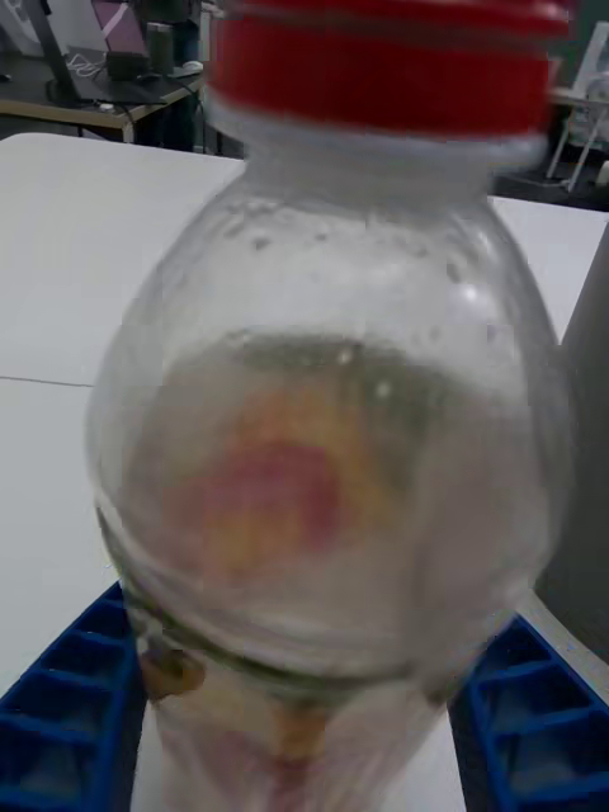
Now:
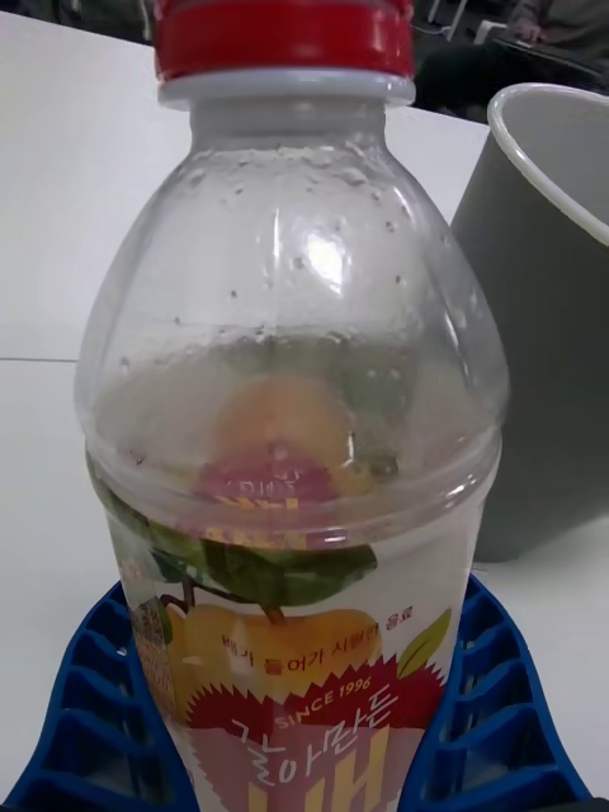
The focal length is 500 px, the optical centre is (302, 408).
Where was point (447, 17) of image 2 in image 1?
[566, 173]
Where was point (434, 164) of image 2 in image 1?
[572, 243]
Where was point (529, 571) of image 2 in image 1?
out of view
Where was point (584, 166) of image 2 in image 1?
out of view
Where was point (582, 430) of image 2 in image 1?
out of view
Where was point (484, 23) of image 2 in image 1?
[605, 165]
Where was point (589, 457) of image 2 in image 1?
out of view
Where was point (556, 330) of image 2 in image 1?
out of view
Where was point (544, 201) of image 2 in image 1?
out of view
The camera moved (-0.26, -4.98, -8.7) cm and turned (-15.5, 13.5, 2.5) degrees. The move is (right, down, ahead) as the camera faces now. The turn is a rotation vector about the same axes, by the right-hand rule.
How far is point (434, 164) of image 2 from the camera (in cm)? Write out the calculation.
Match in image 1: (572, 243)
Lens distortion: small
Without the rotation = (572, 243) rotated by (15.5, -13.5, -2.5) degrees = (449, 89)
Disparity in y = 89 - 164 = -75 px
Pixels from centre = 89 - 408 = -319 px
Depth = (focal length * move down - pixels from centre * move ahead) / disparity = (500 * (-4.98) - (-319) * (-8.7)) / (-75) = (-2490 - 2775.3) / (-75) = -5265.3 / (-75) = 70.2 cm
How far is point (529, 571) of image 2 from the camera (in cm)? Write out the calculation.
Match in image 1: out of view, so can't triangulate
Depth by eye ~ 34.6 cm
